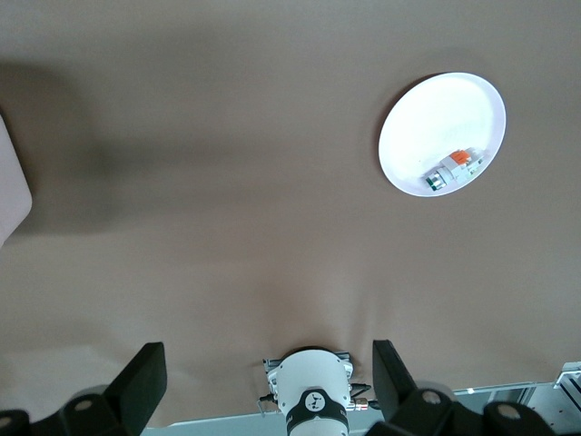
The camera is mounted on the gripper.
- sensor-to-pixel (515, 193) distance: 585 millimetres.
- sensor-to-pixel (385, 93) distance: 483 millimetres.
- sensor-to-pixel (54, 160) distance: 498 millimetres.
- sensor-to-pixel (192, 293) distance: 648 millimetres.
